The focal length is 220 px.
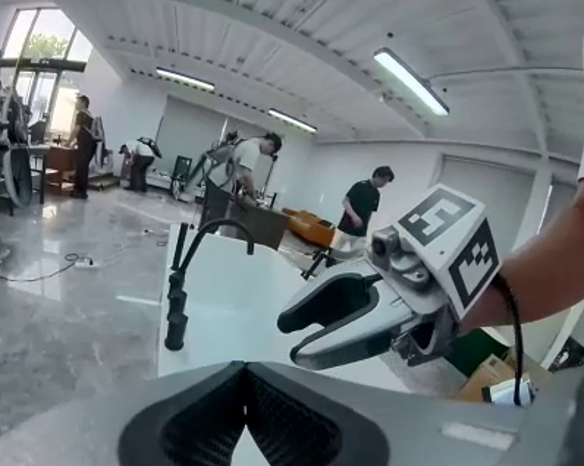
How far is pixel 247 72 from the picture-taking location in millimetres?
3710

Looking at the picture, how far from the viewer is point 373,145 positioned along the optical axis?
194.00 inches

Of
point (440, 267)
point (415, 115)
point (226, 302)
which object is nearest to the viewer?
point (440, 267)

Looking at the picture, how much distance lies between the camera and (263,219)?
2296 millimetres

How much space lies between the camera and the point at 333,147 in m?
5.75

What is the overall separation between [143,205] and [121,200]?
0.45 m

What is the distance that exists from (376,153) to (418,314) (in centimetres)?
532.4

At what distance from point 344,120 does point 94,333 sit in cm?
549.7

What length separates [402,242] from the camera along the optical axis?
193 millimetres

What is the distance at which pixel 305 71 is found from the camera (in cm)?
325.0

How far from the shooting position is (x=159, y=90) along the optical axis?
4.03 m

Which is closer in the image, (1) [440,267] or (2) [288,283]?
(1) [440,267]

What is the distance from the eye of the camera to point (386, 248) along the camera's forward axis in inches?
7.76

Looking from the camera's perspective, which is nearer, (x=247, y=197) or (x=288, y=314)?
(x=288, y=314)

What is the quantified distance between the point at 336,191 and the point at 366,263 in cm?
538.8

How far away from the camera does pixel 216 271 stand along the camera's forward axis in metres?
1.31

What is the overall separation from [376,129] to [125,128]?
555.0 centimetres

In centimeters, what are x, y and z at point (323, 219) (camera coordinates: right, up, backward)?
(77.2, 34.3, -552.3)

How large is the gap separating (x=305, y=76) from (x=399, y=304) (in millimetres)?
4224

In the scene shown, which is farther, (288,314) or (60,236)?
(60,236)

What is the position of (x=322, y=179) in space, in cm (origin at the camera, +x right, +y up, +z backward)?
(78.4, 136.9, -575.9)

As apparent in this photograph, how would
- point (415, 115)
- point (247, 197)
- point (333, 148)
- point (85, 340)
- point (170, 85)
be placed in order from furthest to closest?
point (333, 148), point (170, 85), point (415, 115), point (247, 197), point (85, 340)

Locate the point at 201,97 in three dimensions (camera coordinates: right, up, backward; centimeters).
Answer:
(-192.1, 320.5, -446.6)
